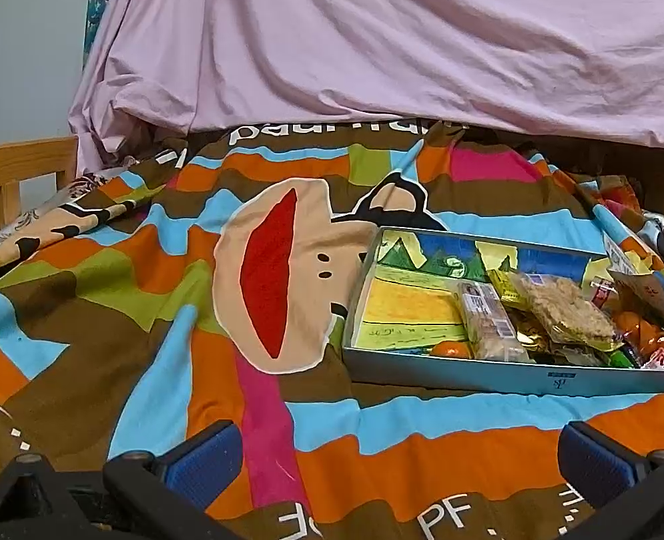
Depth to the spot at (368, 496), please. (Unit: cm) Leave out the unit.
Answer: 26.0
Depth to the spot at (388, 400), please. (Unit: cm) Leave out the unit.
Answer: 38.0
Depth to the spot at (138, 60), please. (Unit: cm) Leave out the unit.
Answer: 80.3
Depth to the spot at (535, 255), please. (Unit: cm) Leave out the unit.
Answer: 58.1
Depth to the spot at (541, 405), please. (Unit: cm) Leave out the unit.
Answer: 36.0
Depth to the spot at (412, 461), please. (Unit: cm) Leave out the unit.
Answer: 29.7
